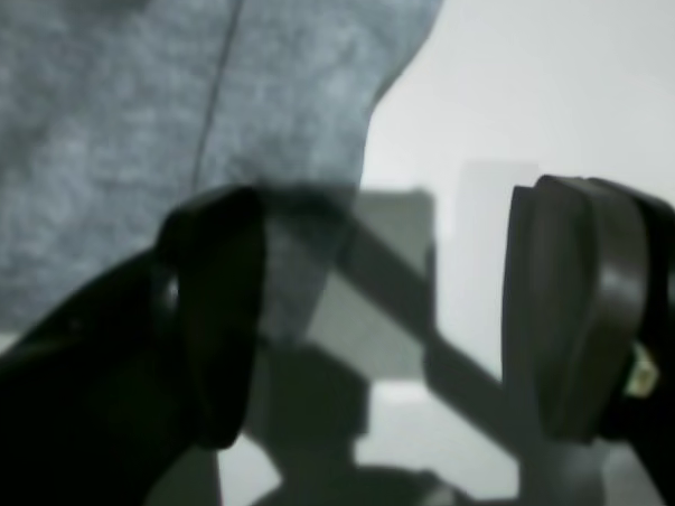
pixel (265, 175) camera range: 11.8 cm
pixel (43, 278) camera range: 11.9 cm
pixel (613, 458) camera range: 11.7 cm
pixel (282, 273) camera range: 11.8 cm
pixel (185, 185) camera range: 11.9 cm
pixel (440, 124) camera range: 11.8 cm
